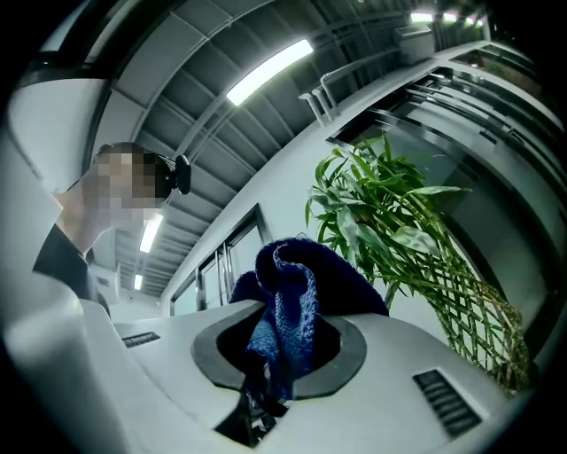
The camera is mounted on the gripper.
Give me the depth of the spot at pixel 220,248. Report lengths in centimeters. 204.1 centimeters.
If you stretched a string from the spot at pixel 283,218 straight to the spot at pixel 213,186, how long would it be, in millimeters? 1551 millimeters.
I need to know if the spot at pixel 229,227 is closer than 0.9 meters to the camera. No.
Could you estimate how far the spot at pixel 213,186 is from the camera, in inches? 85.6 inches.
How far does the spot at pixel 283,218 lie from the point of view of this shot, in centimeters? 143.7 centimeters.
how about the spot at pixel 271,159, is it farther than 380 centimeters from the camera No.
